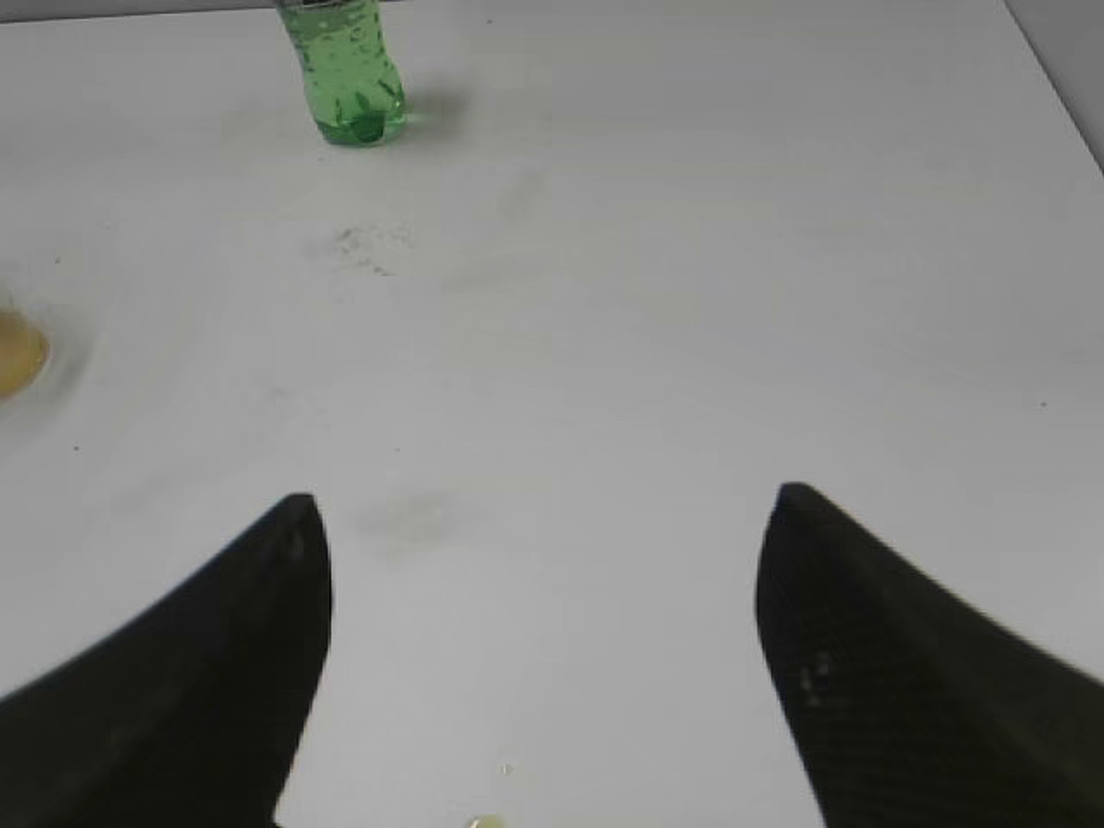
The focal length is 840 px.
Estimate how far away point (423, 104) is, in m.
0.56
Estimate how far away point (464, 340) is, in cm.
43.8
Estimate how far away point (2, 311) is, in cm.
44.0
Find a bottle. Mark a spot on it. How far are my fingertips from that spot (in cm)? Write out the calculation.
Where the fingertips would meet: pixel (547, 560), depth ≈ 12.1 cm
Bottle: pixel (351, 76), depth ≈ 50.4 cm
Forward = object depth - fingertip depth = 50.4 - 12.1 = 38.3 cm
Right of the fingertips ≈ -12.0 cm
Down from the fingertips ≈ -20.7 cm
Straight-line distance = √(forward² + right² + down²) = √(38.3² + (-12.0)² + (-20.7)²) = 45.2 cm
